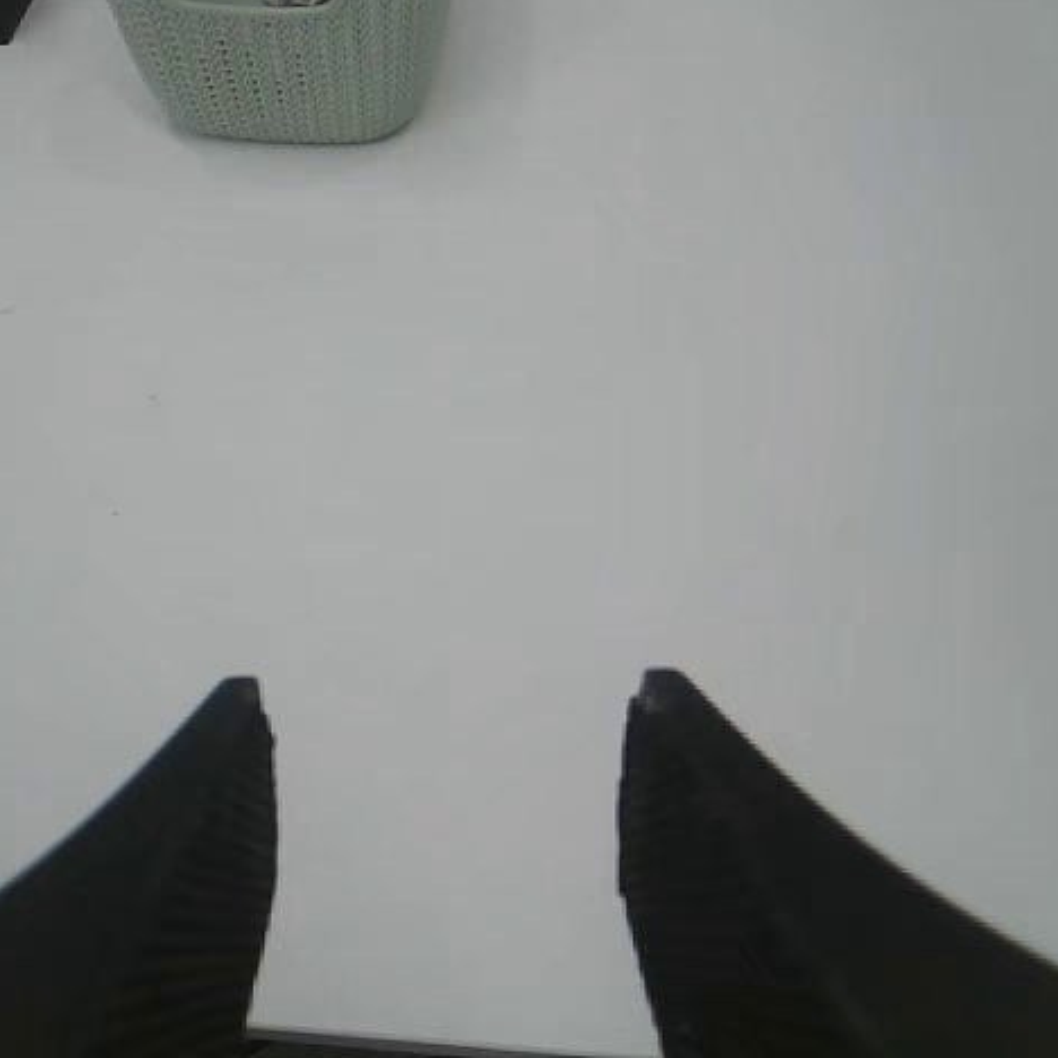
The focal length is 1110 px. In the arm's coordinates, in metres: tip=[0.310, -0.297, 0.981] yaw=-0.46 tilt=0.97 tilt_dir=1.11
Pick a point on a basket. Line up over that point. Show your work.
Basket: at (281, 75)
Spot straight below the gripper: (427, 978)
Offset right in the picture ≈ -0.062 m
Offset up in the picture ≈ 0.360 m
Picture right, in the arm's axes = (cos(yaw), sin(yaw)) = (cos(-0.46), sin(-0.46)) = (0.896, -0.444)
Picture up, in the arm's axes = (-sin(yaw), cos(yaw)) = (0.444, 0.896)
Move = offset right · picture right + offset up · picture up = -0.062 · (0.896, -0.444) + 0.360 · (0.444, 0.896) = (0.104, 0.350) m
Goal = tip + move = (0.310, -0.297) + (0.104, 0.350) = (0.414, 0.053) m
Length of the move = √(0.104² + 0.350²) = 0.365 m
Lined up before the move (within 0.02 m)? 0.365 ≥ 0.02, so no
